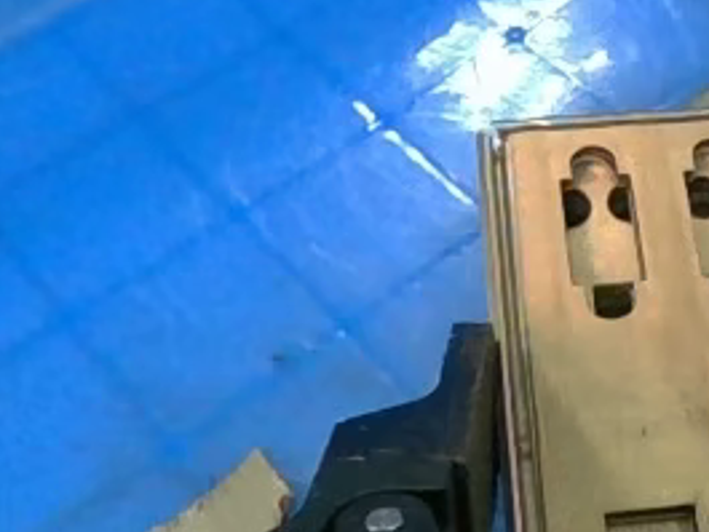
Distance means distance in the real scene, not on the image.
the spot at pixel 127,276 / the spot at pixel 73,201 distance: 2.3 cm
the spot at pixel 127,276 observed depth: 21.5 cm
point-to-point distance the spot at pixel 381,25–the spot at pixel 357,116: 2.5 cm
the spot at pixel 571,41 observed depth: 22.9 cm
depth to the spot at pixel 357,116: 22.7 cm
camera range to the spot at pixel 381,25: 24.1 cm
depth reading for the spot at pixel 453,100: 22.5 cm
